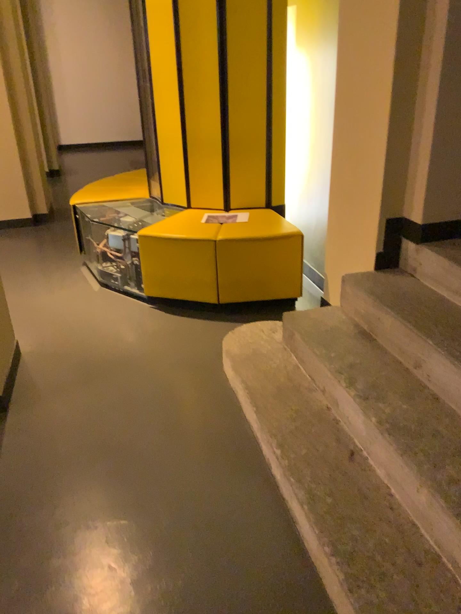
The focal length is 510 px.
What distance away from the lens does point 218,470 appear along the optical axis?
1920 mm

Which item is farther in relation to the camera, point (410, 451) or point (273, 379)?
point (273, 379)

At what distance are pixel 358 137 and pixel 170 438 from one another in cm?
166

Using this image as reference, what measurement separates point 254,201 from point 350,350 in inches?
65.4

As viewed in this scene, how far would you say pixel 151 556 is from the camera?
1594 mm

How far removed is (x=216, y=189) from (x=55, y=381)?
5.51ft

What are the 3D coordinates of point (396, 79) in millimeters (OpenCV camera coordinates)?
(698, -927, 2137)

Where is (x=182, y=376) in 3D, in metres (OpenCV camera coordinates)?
(-0.23, 0.38, 2.52)

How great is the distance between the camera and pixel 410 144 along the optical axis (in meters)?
2.23

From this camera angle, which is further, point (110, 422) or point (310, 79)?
point (310, 79)

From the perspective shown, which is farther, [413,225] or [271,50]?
[271,50]

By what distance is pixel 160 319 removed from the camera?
3.12 meters

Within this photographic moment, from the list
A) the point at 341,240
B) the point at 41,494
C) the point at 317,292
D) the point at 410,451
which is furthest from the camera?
the point at 317,292

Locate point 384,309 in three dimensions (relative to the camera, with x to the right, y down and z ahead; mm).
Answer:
(642, 38, 2119)

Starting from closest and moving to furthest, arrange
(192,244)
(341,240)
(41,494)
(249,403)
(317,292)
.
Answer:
(41,494), (249,403), (341,240), (192,244), (317,292)

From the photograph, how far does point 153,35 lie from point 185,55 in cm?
23

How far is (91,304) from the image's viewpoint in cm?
333

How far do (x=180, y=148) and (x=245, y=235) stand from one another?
0.93 metres

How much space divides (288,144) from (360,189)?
0.94m

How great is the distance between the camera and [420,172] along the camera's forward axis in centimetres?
222

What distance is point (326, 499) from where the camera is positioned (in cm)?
159

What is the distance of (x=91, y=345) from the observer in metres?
2.83

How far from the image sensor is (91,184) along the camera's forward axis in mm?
4137
